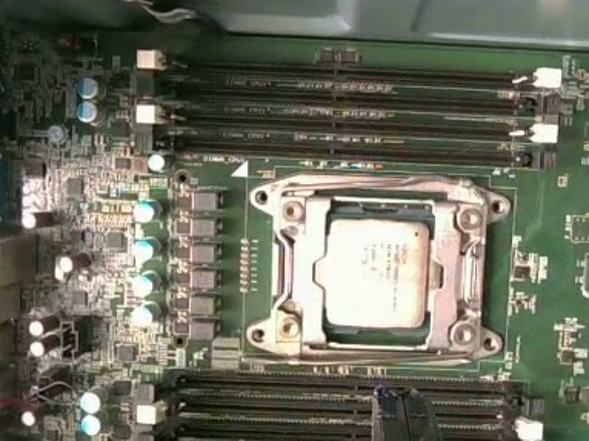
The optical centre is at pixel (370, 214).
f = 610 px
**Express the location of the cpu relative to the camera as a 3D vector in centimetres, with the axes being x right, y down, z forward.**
(0.0, 2.2, 24.1)

